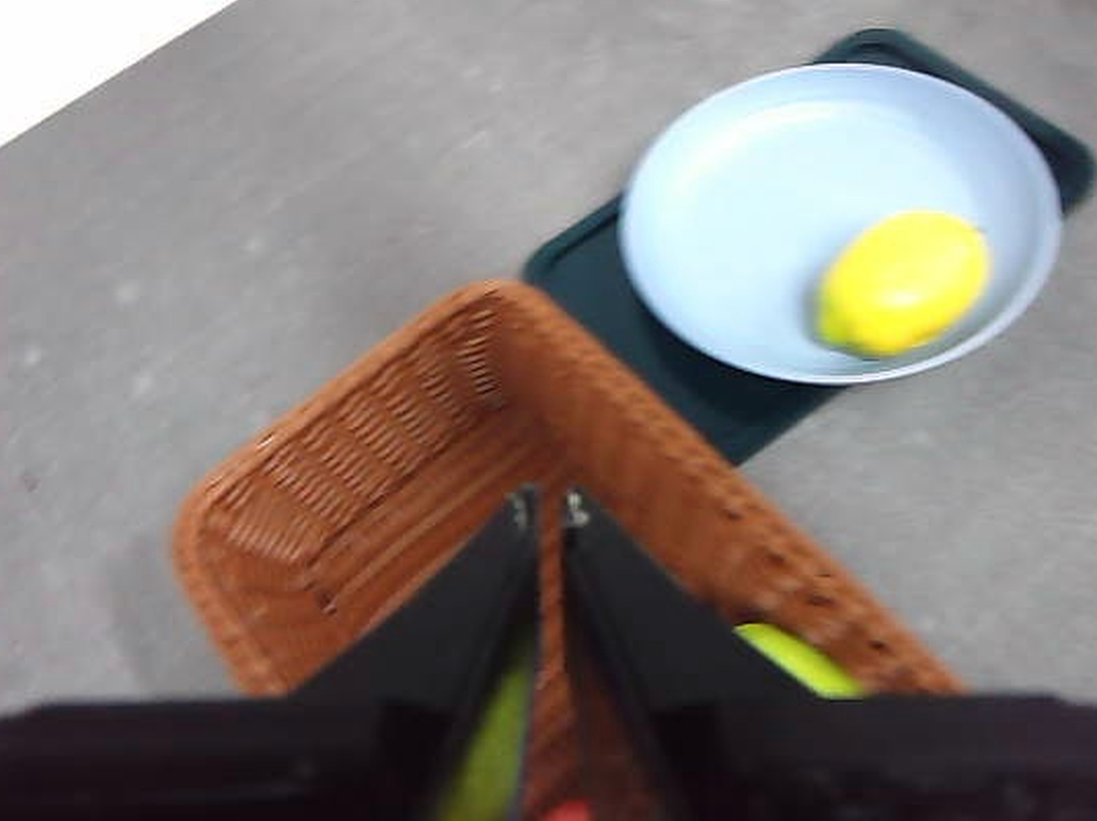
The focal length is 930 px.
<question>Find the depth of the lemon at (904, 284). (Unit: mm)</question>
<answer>407 millimeters.</answer>
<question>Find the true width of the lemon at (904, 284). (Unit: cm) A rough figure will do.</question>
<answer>8 centimeters.</answer>
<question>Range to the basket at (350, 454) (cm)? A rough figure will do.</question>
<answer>44 centimeters.</answer>
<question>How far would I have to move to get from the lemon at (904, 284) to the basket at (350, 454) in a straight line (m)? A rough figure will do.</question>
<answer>0.26 meters.</answer>
